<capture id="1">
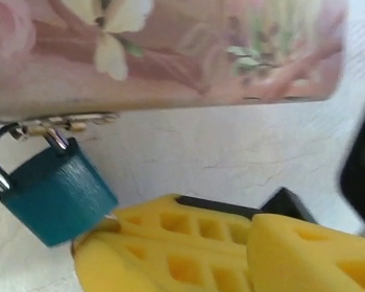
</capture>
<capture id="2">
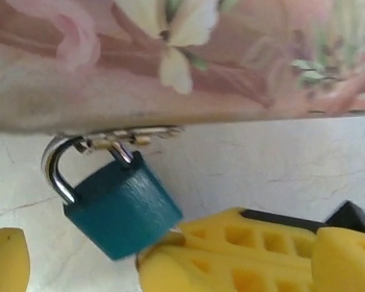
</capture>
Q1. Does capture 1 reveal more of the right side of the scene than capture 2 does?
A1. Yes.

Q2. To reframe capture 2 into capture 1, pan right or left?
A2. Right.

